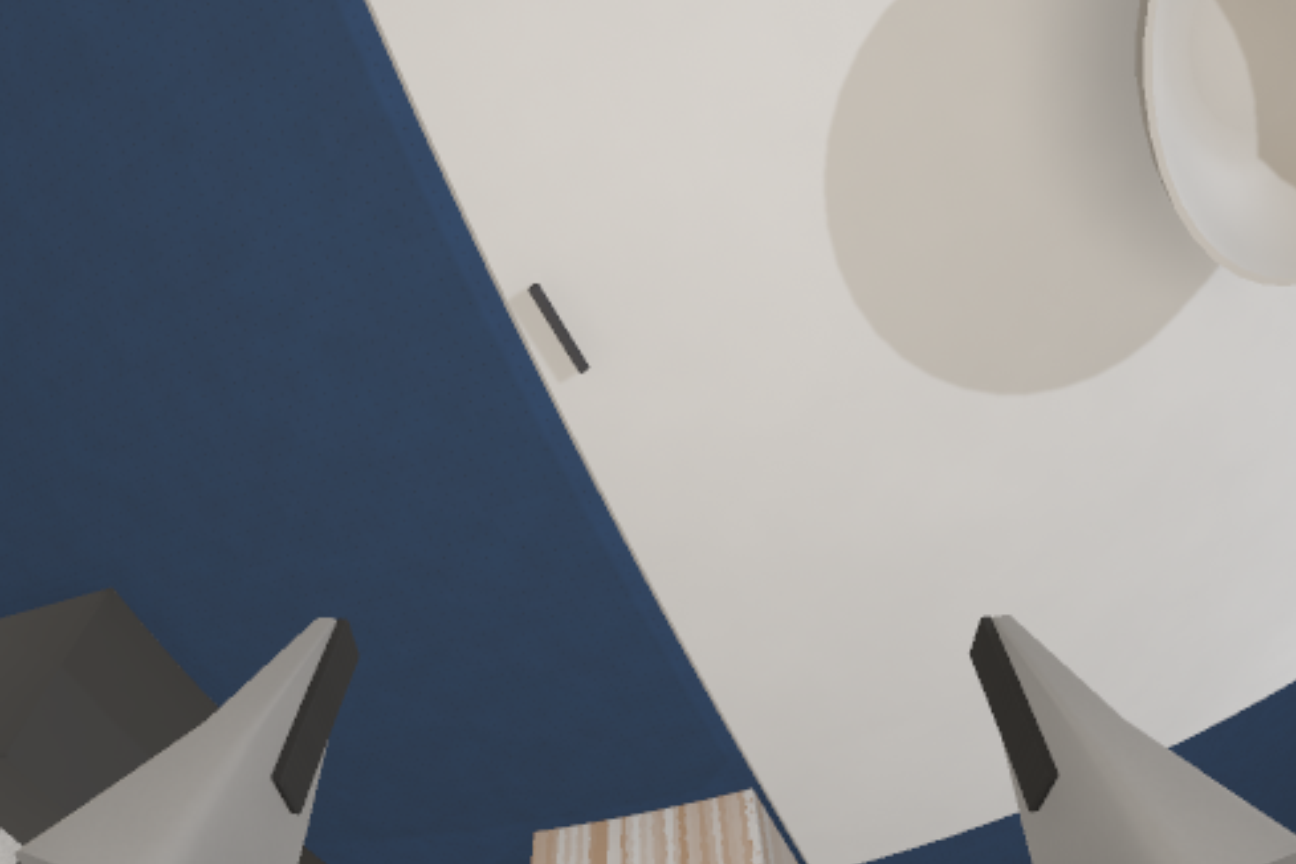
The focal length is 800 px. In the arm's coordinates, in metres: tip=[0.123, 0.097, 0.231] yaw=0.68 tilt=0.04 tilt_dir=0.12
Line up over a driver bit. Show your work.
Driver bit: at (557, 327)
Going straight down, the gripper lands at: (646, 249)
Gap right in the image ≈ -0.028 m
Gap up in the image ≈ -0.024 m
Image right, in the arm's axes = (cos(yaw), sin(yaw)) = (cos(0.68), sin(0.68)) = (0.778, 0.629)
Image up, in the arm's axes = (-sin(yaw), cos(yaw)) = (-0.629, 0.778)
Move = gap right × image right + gap up × image up = -0.028 × (0.778, 0.629) + (-0.024) × (-0.629, 0.778) = (-0.007, -0.036) m
New position = tip + move = (0.123, 0.097) + (-0.007, -0.036) = (0.116, 0.061) m
Length of the move = √((-0.007)² + (-0.036)²) = 0.037 m
Already lined up (within 0.02 m)? 0.037 ≥ 0.02, so no
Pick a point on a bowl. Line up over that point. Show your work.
Bowl: at (1289, 54)
Going straight down, the gripper lands at: (646, 249)
Gap right in the image ≈ 0.232 m
Gap up in the image ≈ 0.079 m
Image right, in the arm's axes = (cos(yaw), sin(yaw)) = (cos(0.68), sin(0.68)) = (0.778, 0.629)
Image up, in the arm's axes = (-sin(yaw), cos(yaw)) = (-0.629, 0.778)
Move = gap right × image right + gap up × image up = 0.232 × (0.778, 0.629) + 0.079 × (-0.629, 0.778) = (0.131, 0.207) m
New position = tip + move = (0.123, 0.097) + (0.131, 0.207) = (0.254, 0.304) m
Length of the move = √(0.131² + 0.207²) = 0.245 m
Already lined up (within 0.02 m)? 0.245 ≥ 0.02, so no
